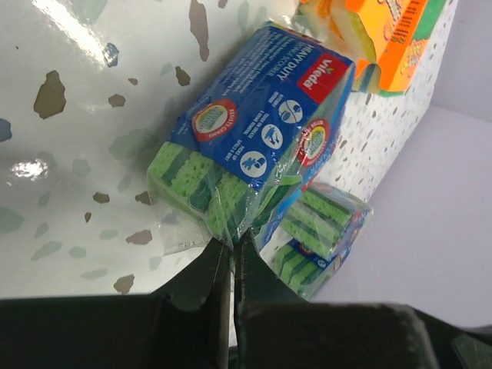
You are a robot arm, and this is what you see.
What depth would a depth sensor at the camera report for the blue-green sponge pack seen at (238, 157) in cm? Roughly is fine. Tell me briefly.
Roughly 13 cm.

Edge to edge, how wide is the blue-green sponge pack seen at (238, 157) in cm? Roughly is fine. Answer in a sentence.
It measures about 7 cm.

